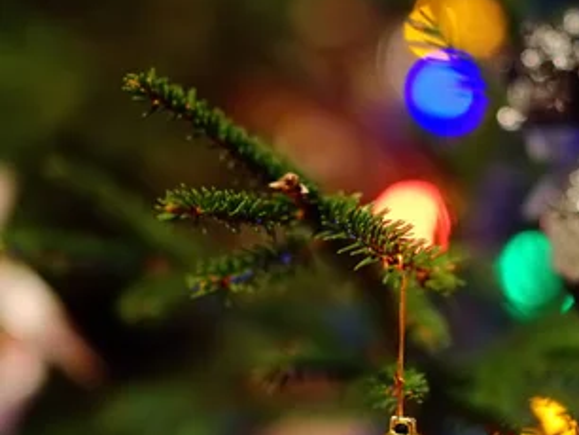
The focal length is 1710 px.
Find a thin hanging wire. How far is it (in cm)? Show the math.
Pixel: (402, 348)
Opposite edges: (400, 417), (403, 273)
Size in the image = sqrt((403 - 400)**2 + (417 - 273)**2) = 144 px
Real size ~ 4.1 cm
Depth = focal length * real size / size in the image = 1710 * 4.1 / 144 = 48.7 cm
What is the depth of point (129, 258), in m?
0.647
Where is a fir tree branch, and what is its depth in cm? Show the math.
Pixel: (305, 197)
Opposite edges: (123, 87), (453, 288)
Size in the image = sqrt((453 - 123)**2 + (288 - 87)**2) = 386 px
Real size ~ 10.4 cm
Depth = focal length * real size / size in the image = 1710 * 10.4 / 386 = 46.1 cm
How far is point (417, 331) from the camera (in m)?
0.578
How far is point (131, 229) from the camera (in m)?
0.640
